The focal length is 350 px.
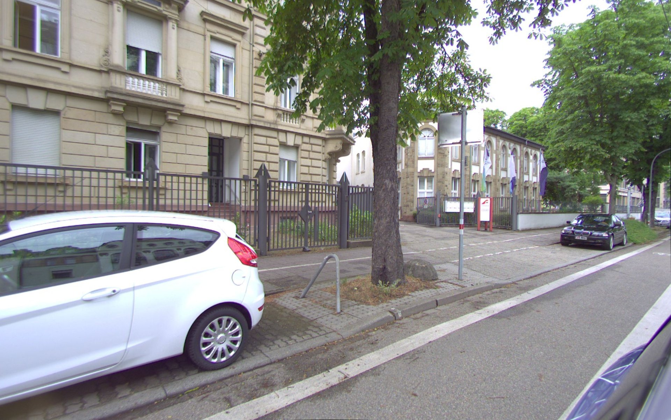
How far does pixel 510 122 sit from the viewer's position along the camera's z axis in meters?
49.6

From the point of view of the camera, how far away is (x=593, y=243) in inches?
540

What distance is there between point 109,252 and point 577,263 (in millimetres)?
11295

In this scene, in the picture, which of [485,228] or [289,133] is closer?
[289,133]

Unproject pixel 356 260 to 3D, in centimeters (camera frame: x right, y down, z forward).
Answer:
(65, 134, 896)

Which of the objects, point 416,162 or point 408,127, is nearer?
point 408,127

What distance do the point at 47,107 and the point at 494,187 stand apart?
3095 centimetres

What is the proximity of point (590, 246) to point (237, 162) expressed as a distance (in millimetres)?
15438

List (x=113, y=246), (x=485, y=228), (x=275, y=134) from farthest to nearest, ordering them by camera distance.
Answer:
(x=485, y=228)
(x=275, y=134)
(x=113, y=246)

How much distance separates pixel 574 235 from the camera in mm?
14100

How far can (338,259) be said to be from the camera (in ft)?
29.2

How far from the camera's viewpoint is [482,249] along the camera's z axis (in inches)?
466

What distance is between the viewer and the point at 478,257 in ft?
33.1

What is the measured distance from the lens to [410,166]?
26253 mm

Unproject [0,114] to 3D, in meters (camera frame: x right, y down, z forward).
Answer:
(-9.64, -2.57, 10.13)

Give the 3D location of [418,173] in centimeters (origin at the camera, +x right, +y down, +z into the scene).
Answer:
(662, -237, 2614)

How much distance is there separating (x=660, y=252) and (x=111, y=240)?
54.9 feet

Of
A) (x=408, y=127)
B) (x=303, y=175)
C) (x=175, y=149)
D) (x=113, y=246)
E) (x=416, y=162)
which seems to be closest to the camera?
(x=113, y=246)

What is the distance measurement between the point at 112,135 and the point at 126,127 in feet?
2.48

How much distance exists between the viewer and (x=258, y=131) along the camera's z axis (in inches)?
605

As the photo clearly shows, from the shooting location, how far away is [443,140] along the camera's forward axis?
7393 millimetres

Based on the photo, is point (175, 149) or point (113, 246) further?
point (175, 149)

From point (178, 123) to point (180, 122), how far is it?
0.33 ft
